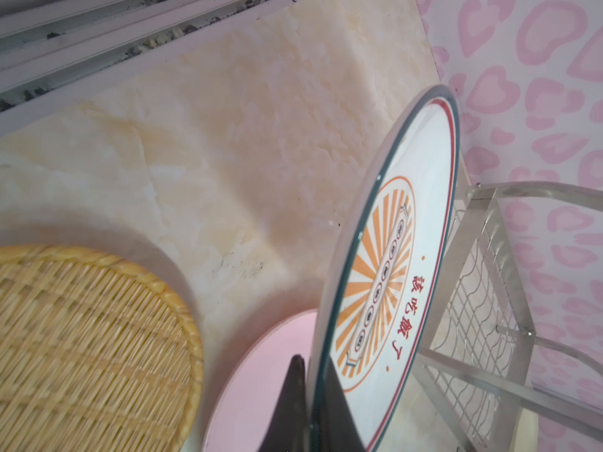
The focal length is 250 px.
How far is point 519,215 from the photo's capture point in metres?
0.511

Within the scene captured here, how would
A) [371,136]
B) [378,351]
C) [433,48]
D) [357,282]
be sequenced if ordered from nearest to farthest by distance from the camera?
[357,282] < [378,351] < [371,136] < [433,48]

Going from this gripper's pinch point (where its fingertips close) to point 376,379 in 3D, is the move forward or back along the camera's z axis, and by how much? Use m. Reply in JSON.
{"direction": "forward", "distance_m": 0.077}

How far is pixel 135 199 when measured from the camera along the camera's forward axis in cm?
18.6

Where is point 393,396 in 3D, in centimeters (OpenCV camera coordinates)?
(6.9, 11.9, 18.6)

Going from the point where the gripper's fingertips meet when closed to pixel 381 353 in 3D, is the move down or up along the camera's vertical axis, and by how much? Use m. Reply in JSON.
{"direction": "down", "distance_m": 0.033}

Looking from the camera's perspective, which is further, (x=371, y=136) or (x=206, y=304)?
(x=371, y=136)

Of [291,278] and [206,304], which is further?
[291,278]

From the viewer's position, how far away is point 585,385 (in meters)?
0.667

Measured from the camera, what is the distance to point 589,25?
0.312 meters

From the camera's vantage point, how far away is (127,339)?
0.576 ft

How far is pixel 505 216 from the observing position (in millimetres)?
530

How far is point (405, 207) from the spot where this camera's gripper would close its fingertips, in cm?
10.4

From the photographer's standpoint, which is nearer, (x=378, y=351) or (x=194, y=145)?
(x=378, y=351)

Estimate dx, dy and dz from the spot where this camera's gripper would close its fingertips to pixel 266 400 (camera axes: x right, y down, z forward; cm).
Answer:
(-3.5, 10.6, 14.9)

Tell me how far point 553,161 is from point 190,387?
23.81 inches

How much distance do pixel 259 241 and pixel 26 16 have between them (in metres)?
0.211

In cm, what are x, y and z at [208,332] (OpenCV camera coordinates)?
(-7.8, 8.3, 21.5)

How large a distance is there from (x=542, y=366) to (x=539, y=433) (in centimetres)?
19.6

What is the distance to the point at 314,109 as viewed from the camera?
0.898 feet

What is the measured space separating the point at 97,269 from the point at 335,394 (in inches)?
6.43

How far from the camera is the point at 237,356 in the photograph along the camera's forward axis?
0.752 ft

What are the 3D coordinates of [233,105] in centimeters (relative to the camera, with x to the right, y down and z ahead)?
(-5.9, -9.9, 22.4)

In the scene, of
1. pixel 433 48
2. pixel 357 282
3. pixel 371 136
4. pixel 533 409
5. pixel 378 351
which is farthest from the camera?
pixel 433 48

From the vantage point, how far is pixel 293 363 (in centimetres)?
8.9

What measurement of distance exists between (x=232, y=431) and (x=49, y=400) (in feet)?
0.445

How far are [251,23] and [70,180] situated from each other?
19.0 cm
